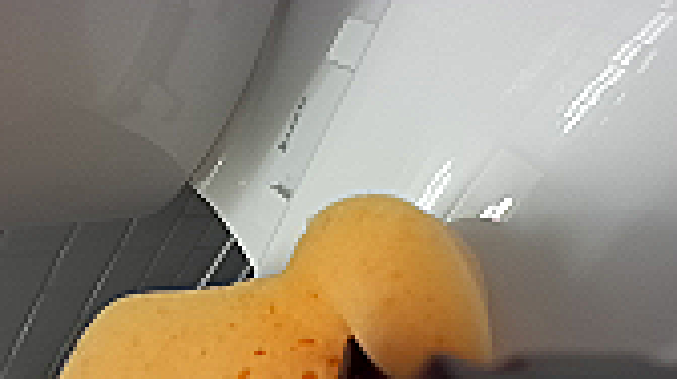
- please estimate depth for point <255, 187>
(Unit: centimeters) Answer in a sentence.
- Point <255, 187> sits 27.5 centimeters from the camera.
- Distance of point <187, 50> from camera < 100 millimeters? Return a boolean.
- false
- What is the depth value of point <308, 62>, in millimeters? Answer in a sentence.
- Relative to the camera, point <308, 62> sits at a depth of 256 millimeters.
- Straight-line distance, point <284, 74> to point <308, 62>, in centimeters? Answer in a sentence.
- The distance from point <284, 74> to point <308, 62> is 2.4 centimeters.
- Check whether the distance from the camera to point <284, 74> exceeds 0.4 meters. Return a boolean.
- false
